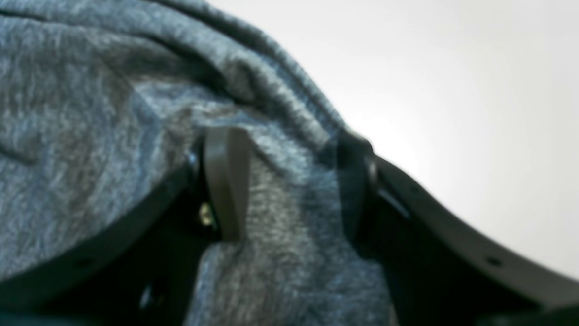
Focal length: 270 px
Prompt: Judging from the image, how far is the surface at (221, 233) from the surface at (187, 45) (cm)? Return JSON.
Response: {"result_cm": 8.0}

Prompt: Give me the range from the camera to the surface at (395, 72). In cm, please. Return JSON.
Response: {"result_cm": 14.1}

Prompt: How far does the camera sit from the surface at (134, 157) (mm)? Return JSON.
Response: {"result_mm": 115}

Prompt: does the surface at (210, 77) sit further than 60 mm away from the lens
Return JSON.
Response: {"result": true}

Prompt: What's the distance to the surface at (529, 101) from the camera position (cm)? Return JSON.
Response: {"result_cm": 14.3}

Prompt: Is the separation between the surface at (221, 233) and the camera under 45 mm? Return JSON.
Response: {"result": false}

